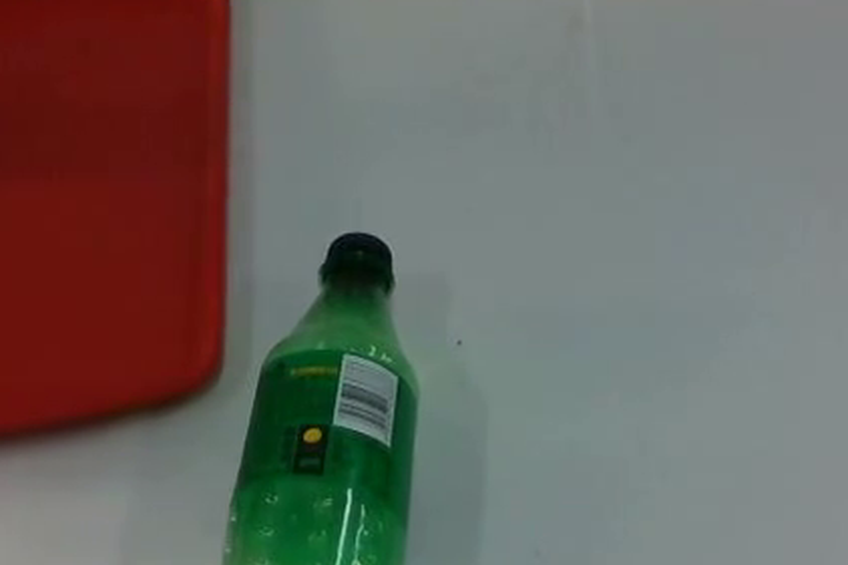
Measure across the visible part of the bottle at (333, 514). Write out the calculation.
Actual span ≈ 6.0 cm
Endpoints: (233, 498), (405, 527)
Apparent span = √((405 - 233)² + (527 - 498)²) = 174 px
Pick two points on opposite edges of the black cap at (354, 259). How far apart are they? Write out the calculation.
Actual span ≈ 2.7 cm
Endpoints: (328, 256), (392, 264)
Apparent span = √((392 - 328)² + (264 - 256)²) = 64 px
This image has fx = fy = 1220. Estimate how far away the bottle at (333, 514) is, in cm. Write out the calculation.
Depth = focal length × actual span / apparent span = 1220 × 6.0 / 174 = 42.1 cm
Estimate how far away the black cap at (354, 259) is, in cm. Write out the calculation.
Depth = focal length × actual span / apparent span = 1220 × 2.7 / 64 = 51.5 cm
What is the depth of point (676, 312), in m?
0.539
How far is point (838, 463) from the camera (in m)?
0.485
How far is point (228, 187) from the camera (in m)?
0.590
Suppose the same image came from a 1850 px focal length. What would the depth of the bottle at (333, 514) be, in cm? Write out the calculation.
Depth = focal length × actual span / apparent span = 1850 × 6.0 / 174 = 63.8 cm
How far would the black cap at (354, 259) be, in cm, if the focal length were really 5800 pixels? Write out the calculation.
Depth = focal length × actual span / apparent span = 5800 × 2.7 / 64 = 244.7 cm
